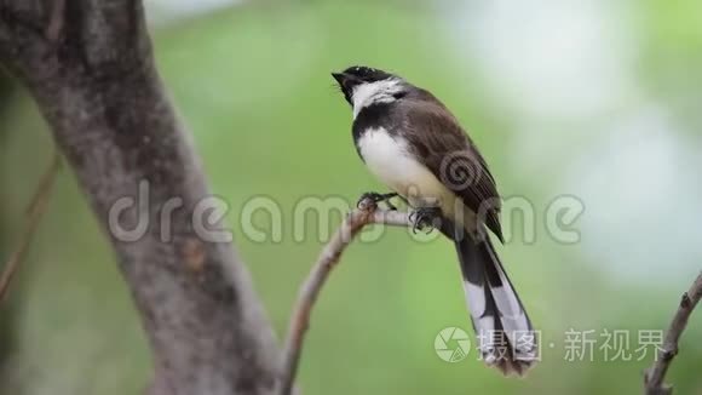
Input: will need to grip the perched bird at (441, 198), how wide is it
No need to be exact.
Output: 45 millimeters
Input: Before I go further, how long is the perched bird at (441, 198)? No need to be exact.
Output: 170 millimeters
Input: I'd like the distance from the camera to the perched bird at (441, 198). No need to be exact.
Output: 692 millimeters
